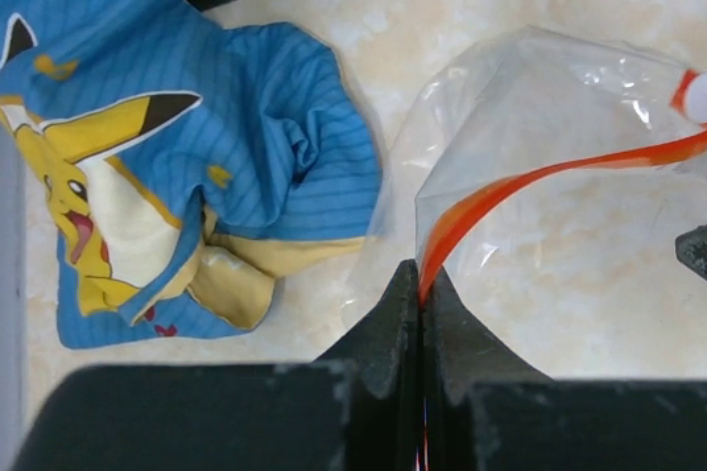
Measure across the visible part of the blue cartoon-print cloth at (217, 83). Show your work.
Physical span ≈ 21.8 cm
Endpoints: (16, 143), (330, 50)
Span in the image = √((330 - 16)² + (143 - 50)²) = 327 px
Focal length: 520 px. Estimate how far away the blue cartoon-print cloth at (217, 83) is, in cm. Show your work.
Distance from the camera = focal length · physical span / span in the image = 520 · 21.8 / 327 = 34.7 cm
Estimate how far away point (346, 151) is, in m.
0.358
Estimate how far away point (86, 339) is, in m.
0.401
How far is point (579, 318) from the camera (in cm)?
33.1
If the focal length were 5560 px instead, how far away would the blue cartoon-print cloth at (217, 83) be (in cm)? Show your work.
Distance from the camera = focal length · physical span / span in the image = 5560 · 21.8 / 327 = 370.7 cm
